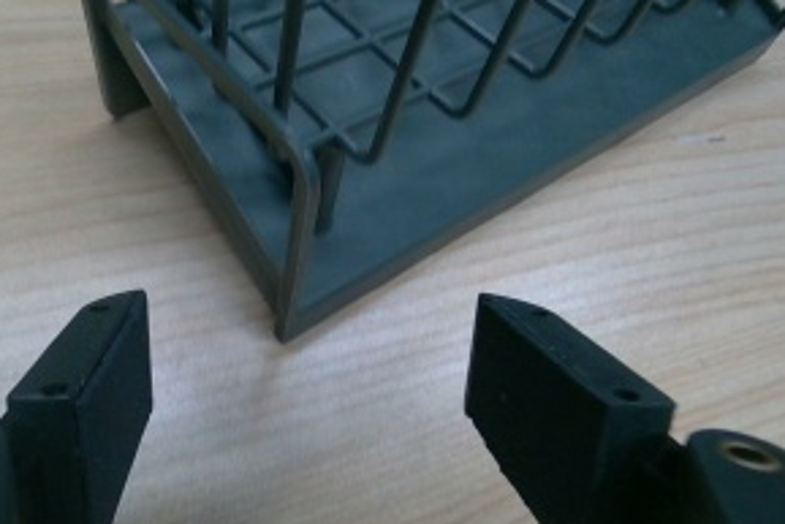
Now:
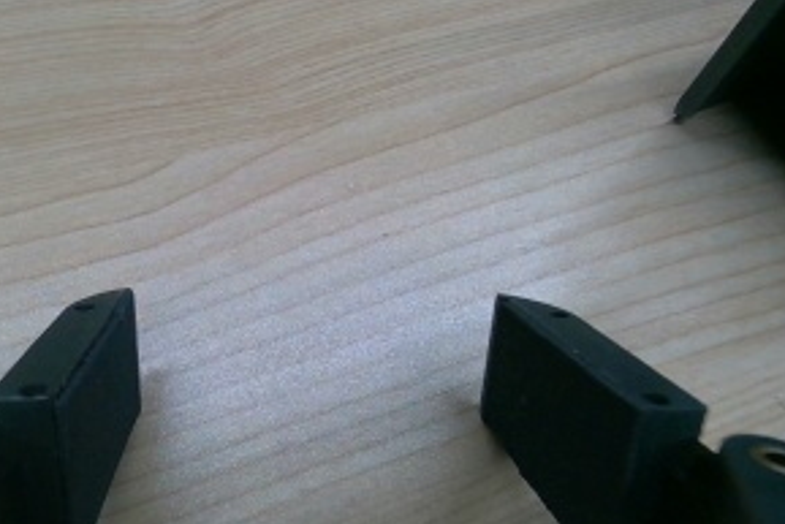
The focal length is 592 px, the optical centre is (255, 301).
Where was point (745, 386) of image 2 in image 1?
[680, 351]
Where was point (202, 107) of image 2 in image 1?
hidden
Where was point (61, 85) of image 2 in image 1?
hidden
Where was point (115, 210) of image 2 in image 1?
hidden
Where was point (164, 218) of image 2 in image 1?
hidden
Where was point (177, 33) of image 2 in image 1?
hidden
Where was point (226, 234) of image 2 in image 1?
hidden
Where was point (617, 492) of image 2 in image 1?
on the gripper
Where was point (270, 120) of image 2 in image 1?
hidden
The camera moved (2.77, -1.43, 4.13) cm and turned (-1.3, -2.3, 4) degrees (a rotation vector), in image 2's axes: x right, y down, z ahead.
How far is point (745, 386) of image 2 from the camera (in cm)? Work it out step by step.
Match in image 1: (680, 351)
Lens distortion: small
Without the rotation = (680, 351) rotated by (1.3, 2.3, -4) degrees = (719, 307)
Disparity in y = 307 − 386 = -79 px
Pixels from centre = 307 − 301 = 6 px
Depth = (focal length × move down − pixels from centre × move ahead) / disparity = (592 × (-1.43) − 6 × 4.13) / (-79) = (-846.56 − 24.78) / (-79) = -871.34 / (-79) = 11.0 cm
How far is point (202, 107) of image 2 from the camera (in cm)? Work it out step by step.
Match in image 1: hidden, so can't triangulate
Depth by eye ≈ 14.6 cm
